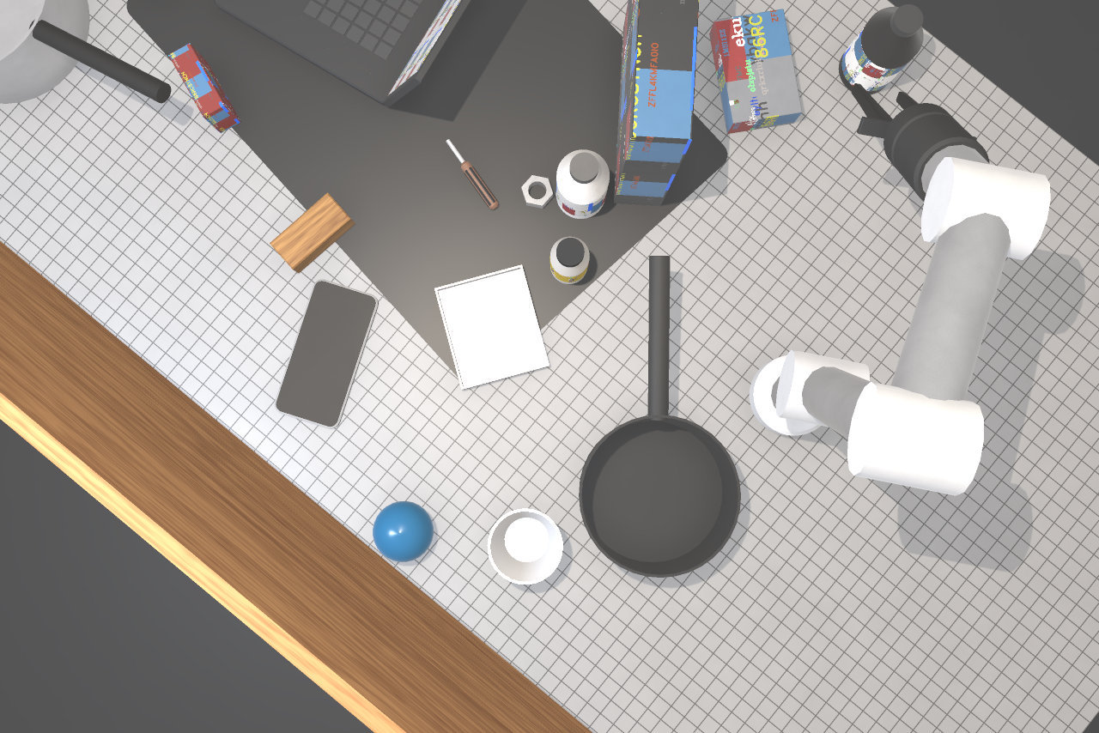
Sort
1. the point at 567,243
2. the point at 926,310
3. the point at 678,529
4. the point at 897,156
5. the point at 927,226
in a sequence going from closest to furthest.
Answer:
the point at 926,310 → the point at 927,226 → the point at 897,156 → the point at 567,243 → the point at 678,529

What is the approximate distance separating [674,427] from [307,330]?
1.412ft

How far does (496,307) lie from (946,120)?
0.53 meters

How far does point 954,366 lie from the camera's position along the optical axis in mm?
797

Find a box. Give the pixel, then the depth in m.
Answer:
(655, 97), 0.997 m

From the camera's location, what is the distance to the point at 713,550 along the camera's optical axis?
3.846 ft

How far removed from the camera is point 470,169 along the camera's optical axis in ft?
4.17

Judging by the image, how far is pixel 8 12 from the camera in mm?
1293

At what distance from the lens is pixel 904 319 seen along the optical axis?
1273 mm

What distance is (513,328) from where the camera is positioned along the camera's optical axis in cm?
126.9

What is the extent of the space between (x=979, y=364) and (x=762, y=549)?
0.33 m

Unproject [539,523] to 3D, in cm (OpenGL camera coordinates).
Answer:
(-1.1, -17.7, -125.6)

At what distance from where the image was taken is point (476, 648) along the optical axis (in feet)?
5.50

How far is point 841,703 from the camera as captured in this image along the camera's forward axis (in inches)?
49.08

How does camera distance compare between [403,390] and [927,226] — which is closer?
[927,226]

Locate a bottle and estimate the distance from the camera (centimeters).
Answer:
[582,184], 116.5 centimeters

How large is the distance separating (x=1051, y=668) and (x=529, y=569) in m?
0.60

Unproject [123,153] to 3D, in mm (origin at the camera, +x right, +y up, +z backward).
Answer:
(-492, 246, -1286)
